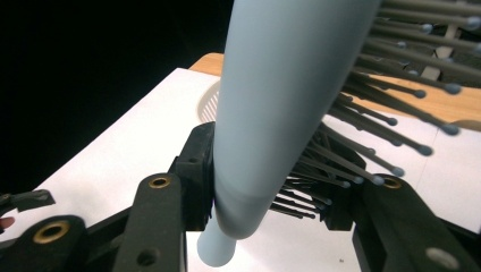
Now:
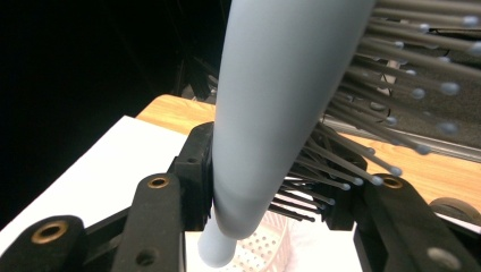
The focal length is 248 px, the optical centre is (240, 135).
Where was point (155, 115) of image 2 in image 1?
[205, 68]
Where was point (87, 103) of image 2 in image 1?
[142, 73]
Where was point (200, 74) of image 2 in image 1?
hidden
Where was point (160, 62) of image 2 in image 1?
[205, 40]
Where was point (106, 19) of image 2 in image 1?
out of view
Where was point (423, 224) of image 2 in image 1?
on the gripper
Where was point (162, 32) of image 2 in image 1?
[209, 10]
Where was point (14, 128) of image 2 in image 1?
[86, 90]
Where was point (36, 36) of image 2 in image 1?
[105, 11]
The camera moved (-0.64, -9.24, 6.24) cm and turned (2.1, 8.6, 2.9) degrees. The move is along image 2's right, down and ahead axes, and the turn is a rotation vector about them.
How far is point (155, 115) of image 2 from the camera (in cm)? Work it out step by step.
Same point in image 1: (205, 68)
Lens distortion: small
Corrected for the turn = (205, 68) rotated by (-2.1, -8.6, -2.9) degrees = (163, 78)
Disparity in y = 78 - 115 = -37 px
Pixels from centre = 78 - 135 = -57 px
Depth = (focal length * move down - pixels from centre * move ahead) / disparity = (248 * (-9.24) - (-57) * 6.24) / (-37) = (-2291.52 - (-355.68)) / (-37) = -1935.84 / (-37) = 52.3 cm
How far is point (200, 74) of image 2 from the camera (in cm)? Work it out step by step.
Same point in image 1: hidden, so can't triangulate
Estimated depth ~ 147.0 cm
